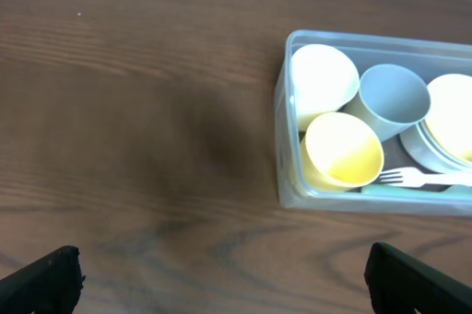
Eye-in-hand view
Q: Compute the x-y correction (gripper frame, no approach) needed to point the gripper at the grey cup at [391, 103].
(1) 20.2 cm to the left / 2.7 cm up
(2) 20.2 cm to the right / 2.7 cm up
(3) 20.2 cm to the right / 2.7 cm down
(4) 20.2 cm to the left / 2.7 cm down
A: 3
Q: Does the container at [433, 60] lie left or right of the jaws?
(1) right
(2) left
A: 1
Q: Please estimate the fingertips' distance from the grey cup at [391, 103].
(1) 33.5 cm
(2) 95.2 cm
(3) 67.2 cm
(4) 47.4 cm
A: 1
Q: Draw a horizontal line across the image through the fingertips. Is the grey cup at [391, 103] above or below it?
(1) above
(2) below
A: 1
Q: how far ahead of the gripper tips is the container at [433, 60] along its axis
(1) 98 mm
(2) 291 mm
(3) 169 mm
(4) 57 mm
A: 2
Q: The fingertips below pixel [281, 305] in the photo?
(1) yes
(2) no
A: 2
